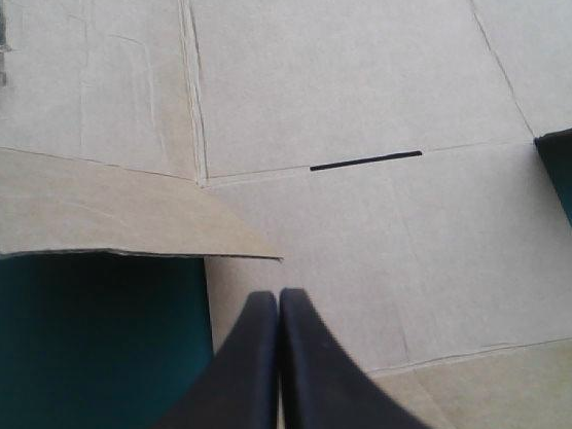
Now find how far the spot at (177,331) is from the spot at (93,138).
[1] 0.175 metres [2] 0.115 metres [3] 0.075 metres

[2] 0.115 metres

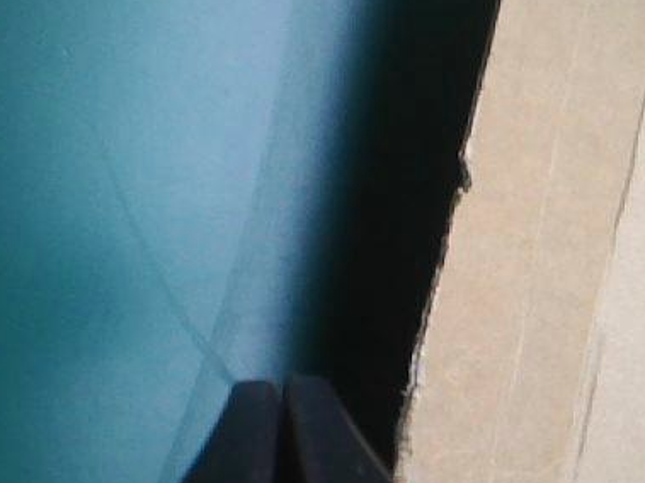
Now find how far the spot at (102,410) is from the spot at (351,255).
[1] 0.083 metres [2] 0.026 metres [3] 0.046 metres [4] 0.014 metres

[1] 0.083 metres

